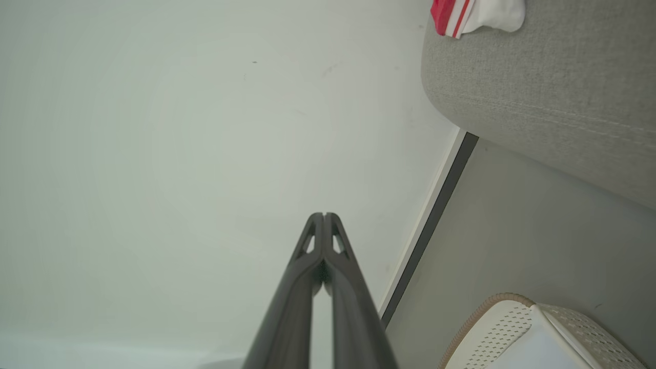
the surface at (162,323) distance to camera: 858 mm
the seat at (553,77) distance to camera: 161 mm
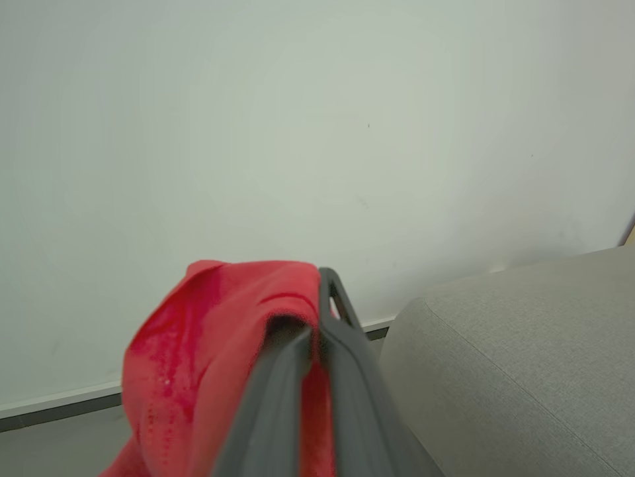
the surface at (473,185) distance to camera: 889 mm
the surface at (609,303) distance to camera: 574 mm
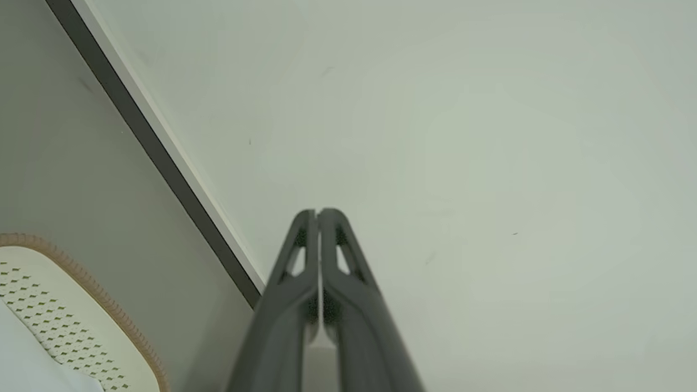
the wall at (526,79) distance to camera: 637 mm
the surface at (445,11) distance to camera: 587 mm
